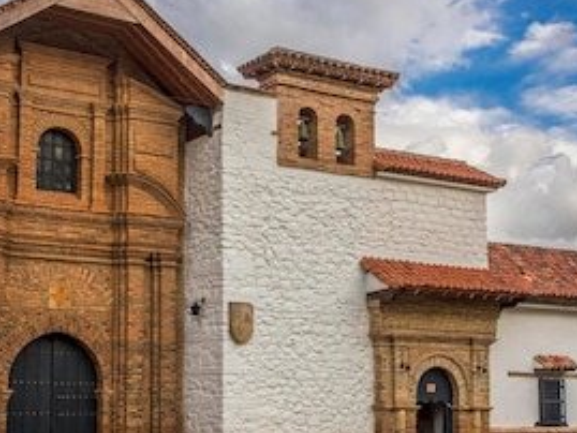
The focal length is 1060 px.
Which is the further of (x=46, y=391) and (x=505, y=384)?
(x=505, y=384)

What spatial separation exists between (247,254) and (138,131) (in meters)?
2.72

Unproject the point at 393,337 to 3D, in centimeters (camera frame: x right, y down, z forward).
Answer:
(180, 209, 1831)

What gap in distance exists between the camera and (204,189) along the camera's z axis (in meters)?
17.6

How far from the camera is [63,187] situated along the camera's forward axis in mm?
16996

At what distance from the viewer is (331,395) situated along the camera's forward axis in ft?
58.4

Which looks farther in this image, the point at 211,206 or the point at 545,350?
the point at 545,350

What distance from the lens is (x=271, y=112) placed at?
18.1 metres

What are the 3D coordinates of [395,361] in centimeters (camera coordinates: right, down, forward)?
(184, 249, 1826)

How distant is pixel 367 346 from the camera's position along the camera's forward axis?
60.2 ft

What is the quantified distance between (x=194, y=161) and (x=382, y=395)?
514 cm

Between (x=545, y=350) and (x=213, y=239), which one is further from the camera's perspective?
(x=545, y=350)

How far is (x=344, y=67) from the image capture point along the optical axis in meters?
19.0

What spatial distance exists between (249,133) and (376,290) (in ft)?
11.3

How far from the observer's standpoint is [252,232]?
17413 millimetres

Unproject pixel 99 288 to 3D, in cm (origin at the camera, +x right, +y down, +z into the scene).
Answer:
(-305, 116, 1699)

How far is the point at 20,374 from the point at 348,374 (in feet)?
18.1

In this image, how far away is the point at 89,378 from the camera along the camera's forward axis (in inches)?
662

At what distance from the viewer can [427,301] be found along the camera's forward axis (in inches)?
734

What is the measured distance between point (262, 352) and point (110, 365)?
247 cm

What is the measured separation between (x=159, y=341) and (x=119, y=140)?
3379 millimetres
